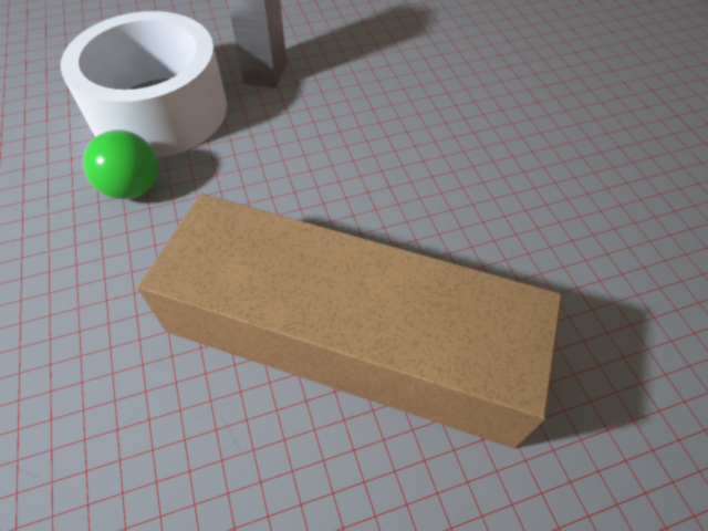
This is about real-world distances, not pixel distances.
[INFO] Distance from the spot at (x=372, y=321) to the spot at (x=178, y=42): 0.269m
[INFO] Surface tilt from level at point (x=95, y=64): 90 degrees
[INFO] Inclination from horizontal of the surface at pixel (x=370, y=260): 0 degrees
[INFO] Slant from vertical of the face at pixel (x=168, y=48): 0 degrees
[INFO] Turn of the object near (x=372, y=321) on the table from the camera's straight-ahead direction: 72 degrees
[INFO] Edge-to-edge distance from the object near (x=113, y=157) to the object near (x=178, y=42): 0.006m
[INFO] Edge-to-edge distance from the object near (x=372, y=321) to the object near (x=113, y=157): 0.056m
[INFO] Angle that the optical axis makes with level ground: 57 degrees
